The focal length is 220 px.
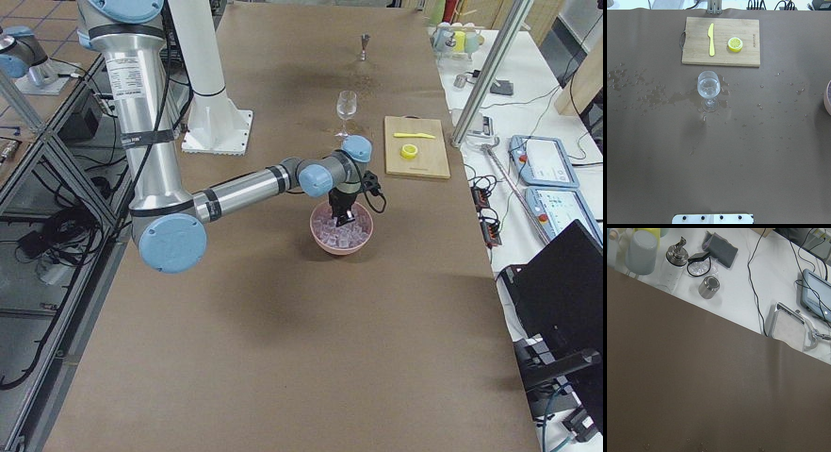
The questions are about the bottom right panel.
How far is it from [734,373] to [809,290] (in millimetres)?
629

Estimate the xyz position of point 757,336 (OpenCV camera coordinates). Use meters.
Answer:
(0.107, -0.008, 0.609)

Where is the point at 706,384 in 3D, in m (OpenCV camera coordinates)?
(-0.029, 0.100, 0.484)

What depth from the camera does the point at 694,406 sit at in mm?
453

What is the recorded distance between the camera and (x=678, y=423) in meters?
0.425

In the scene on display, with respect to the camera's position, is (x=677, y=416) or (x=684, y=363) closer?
(x=677, y=416)

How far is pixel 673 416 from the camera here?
0.426m

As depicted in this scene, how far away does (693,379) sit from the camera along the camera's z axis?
1.556 ft

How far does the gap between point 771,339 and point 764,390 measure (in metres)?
0.153

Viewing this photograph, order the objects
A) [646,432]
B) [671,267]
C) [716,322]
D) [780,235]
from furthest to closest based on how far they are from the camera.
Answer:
[780,235] > [716,322] > [671,267] > [646,432]

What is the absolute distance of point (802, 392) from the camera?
23.96 inches

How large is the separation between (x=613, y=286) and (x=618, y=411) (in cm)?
26.6

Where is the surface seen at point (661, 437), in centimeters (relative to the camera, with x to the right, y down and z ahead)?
(-10.8, 18.3, 40.1)

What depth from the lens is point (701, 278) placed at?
734 mm

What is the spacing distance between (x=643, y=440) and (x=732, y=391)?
0.216 meters

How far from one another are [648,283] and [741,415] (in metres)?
0.416

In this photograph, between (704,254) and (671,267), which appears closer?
(671,267)

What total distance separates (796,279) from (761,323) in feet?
1.181

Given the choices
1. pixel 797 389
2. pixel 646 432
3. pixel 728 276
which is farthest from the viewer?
pixel 728 276

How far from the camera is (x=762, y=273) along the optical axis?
0.901 m

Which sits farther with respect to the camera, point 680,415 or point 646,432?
point 680,415

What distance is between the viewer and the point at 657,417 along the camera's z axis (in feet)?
1.351

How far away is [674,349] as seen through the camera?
1.575ft
